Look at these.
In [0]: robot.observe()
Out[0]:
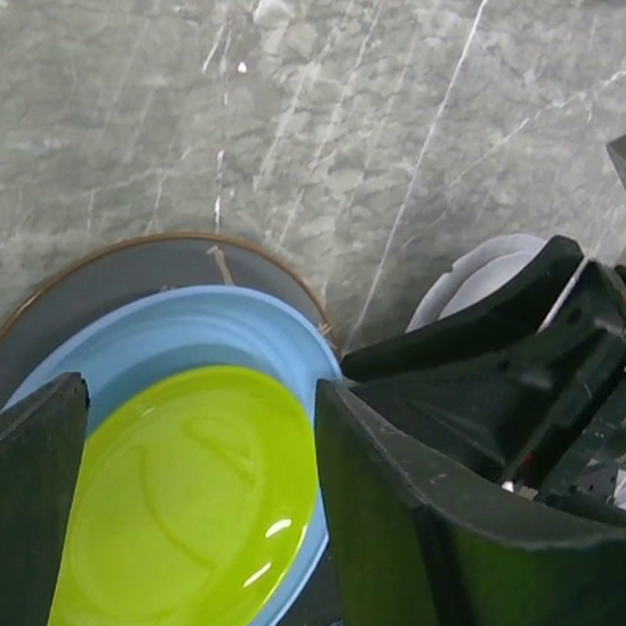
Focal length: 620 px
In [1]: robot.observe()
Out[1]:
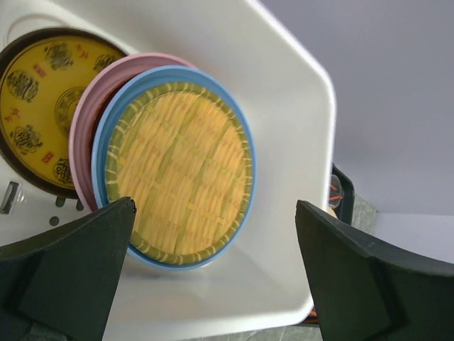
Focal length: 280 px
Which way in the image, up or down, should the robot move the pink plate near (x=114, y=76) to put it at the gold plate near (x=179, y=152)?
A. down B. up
A.
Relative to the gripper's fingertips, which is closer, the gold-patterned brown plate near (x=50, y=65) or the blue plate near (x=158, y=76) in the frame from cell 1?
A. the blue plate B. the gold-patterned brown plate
A.
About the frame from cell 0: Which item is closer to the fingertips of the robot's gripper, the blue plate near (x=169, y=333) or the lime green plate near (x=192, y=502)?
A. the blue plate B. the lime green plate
A.
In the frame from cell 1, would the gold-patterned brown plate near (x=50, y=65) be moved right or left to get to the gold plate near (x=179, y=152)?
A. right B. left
A.
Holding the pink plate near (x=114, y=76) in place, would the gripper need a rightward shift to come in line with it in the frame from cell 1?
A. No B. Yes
A.
